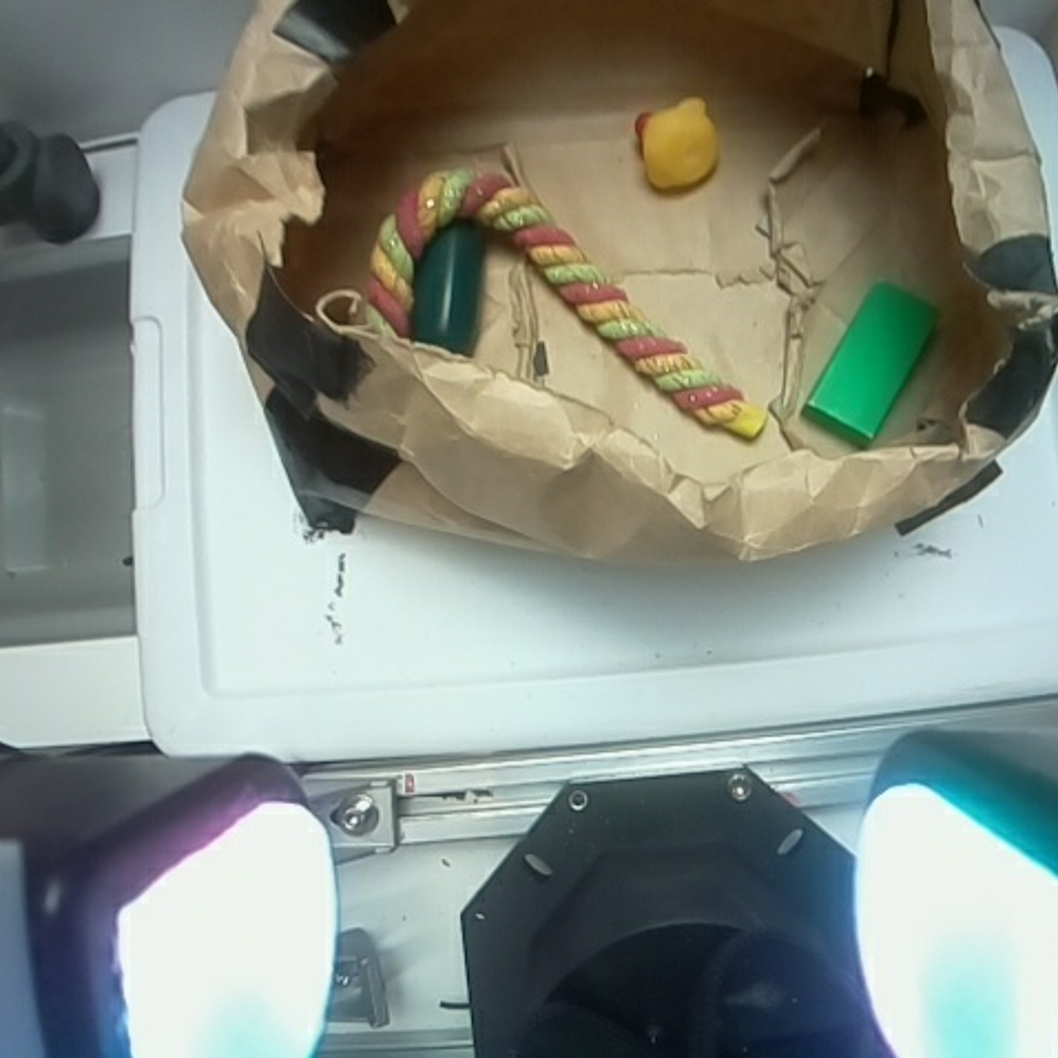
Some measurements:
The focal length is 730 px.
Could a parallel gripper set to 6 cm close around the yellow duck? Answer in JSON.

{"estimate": true}

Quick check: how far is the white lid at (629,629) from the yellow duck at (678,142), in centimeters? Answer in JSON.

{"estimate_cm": 19.4}

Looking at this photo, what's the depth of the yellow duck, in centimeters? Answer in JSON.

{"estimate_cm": 28.3}

